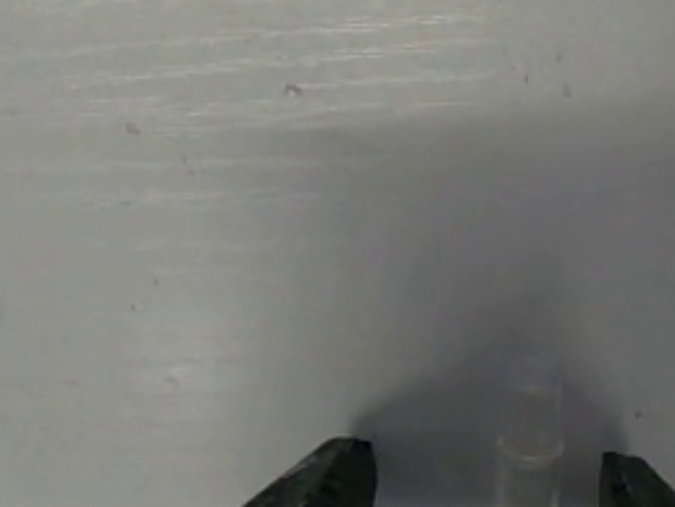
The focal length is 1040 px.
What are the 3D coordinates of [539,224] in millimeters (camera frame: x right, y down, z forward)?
(27, -4, 135)

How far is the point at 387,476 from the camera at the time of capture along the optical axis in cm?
15.2

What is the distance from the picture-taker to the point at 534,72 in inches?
5.08

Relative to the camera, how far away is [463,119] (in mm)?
133

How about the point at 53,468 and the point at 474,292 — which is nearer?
the point at 474,292

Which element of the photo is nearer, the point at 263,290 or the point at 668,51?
the point at 668,51

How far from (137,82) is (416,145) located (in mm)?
36

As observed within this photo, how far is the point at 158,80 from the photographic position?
13.9 centimetres

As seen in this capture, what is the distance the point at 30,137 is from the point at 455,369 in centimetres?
6.4

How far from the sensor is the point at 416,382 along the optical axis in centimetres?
14.6

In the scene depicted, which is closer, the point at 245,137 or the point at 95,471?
the point at 245,137

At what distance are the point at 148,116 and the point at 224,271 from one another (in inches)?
0.88

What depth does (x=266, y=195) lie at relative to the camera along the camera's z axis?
0.463ft

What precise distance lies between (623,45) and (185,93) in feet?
0.183

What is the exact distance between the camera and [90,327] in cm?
15.3

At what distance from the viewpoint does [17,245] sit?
5.93 inches

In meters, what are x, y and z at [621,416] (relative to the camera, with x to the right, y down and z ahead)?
(0.040, 0.023, 0.141)

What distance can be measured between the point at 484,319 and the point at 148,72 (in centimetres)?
5.4

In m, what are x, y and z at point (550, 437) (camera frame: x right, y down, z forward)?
(0.030, 0.026, 0.144)

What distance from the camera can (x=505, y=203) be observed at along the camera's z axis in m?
0.135

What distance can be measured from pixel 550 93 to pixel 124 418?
0.254 feet
